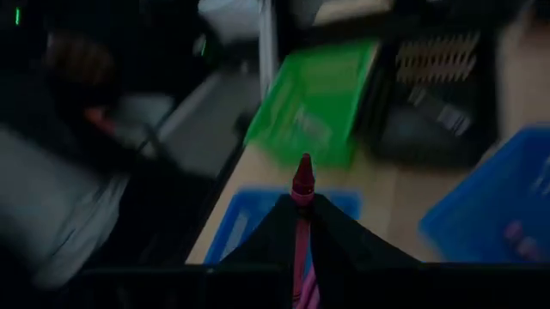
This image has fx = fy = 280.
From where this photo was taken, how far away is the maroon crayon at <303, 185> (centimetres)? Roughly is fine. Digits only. 10
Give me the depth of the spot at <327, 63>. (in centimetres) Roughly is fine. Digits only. 36
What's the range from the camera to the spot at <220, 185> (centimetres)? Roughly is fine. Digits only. 35
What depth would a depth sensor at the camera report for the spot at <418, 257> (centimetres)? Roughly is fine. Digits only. 22
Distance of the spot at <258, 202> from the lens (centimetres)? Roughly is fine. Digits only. 26
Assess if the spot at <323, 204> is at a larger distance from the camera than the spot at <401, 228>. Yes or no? no
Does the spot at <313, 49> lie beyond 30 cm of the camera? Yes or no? yes
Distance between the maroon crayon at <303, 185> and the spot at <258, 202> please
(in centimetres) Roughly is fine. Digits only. 16
